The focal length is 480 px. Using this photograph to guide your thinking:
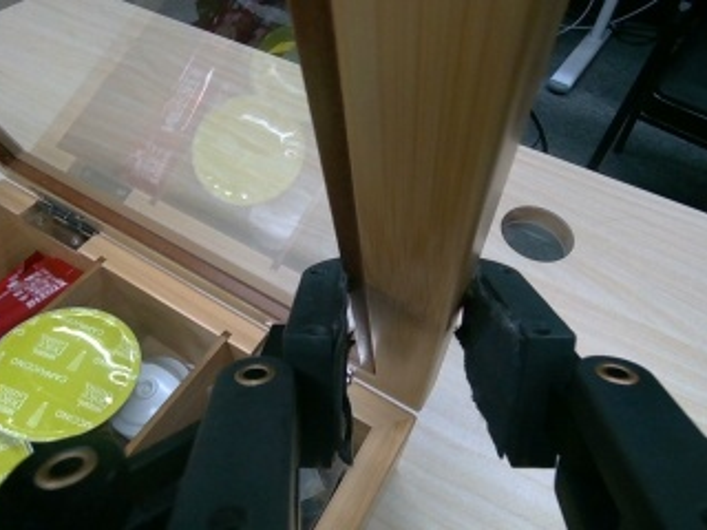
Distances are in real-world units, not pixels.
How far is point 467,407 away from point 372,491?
108 millimetres

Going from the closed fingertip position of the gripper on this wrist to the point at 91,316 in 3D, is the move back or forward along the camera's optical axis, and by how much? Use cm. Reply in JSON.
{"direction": "forward", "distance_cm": 8.4}

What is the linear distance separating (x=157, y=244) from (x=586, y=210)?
287mm

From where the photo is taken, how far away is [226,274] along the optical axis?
0.199 metres

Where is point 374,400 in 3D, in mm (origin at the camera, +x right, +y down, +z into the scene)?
(8, 50, 177)

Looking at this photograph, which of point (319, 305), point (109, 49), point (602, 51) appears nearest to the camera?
point (319, 305)

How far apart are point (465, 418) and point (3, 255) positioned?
9.80 inches

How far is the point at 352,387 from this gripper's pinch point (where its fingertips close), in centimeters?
7.9

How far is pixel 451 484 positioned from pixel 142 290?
168 millimetres

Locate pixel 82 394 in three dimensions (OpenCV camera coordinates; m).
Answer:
(-0.099, 0.048, 0.178)

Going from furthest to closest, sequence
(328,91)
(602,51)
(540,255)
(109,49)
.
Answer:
(602,51)
(109,49)
(540,255)
(328,91)

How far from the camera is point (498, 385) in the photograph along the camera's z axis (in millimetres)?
81

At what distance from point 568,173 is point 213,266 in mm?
286

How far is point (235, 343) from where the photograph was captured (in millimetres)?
189

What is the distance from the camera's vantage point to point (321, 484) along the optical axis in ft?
0.564

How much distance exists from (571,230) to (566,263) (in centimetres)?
3.1

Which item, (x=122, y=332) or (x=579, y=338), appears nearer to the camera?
(x=122, y=332)

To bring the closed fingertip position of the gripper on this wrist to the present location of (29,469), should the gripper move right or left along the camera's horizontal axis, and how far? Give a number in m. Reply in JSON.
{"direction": "left", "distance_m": 0.049}

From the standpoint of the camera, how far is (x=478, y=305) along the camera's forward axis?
0.294 ft

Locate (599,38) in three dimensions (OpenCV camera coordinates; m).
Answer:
(0.849, -0.780, 1.622)

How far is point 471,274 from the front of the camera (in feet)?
0.303

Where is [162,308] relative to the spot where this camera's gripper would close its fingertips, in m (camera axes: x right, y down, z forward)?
(-0.091, 0.012, 0.090)

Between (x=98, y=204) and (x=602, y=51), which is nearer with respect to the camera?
(x=98, y=204)

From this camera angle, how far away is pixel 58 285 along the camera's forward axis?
0.228 metres

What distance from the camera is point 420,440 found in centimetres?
24.2

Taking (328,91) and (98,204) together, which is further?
(98,204)

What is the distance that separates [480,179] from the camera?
0.063 metres
